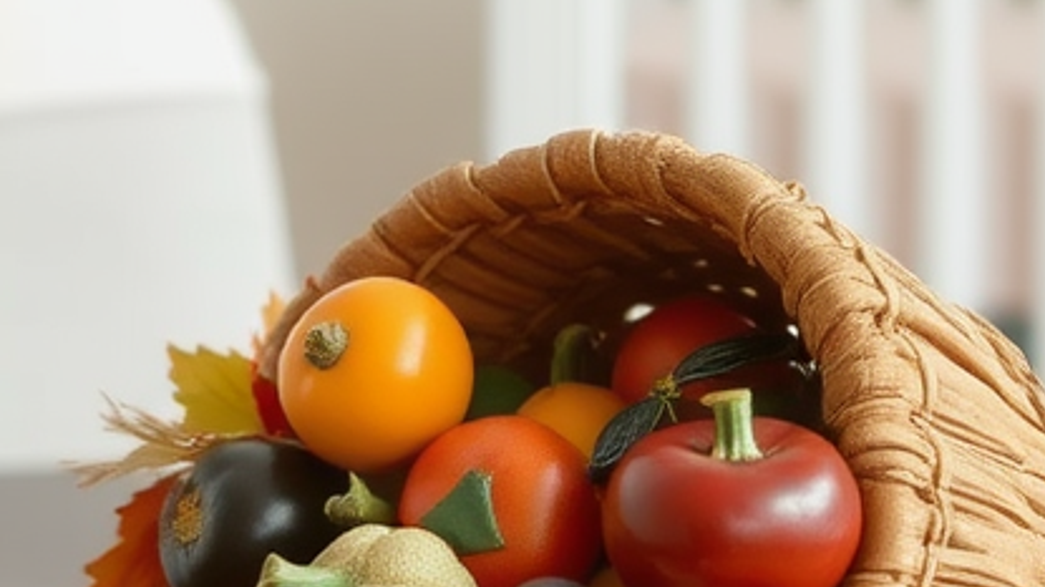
Along the camera's viewing axis, the tomato at (731, 515) is 1.007 m out.
